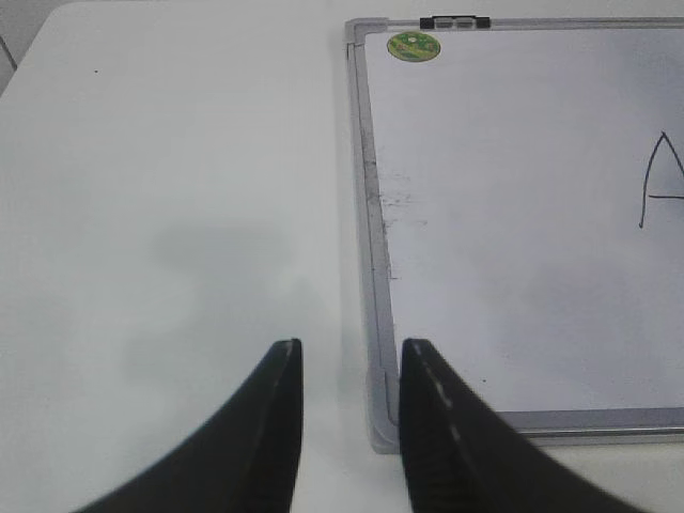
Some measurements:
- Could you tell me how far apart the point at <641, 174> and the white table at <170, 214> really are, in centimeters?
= 38.3
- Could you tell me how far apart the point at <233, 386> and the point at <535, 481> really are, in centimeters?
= 28.2
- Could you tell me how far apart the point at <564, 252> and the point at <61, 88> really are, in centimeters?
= 47.4
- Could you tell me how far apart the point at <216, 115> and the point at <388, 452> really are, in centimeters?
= 33.0
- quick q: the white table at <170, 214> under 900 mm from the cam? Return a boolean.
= True
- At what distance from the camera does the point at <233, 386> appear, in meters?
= 0.327
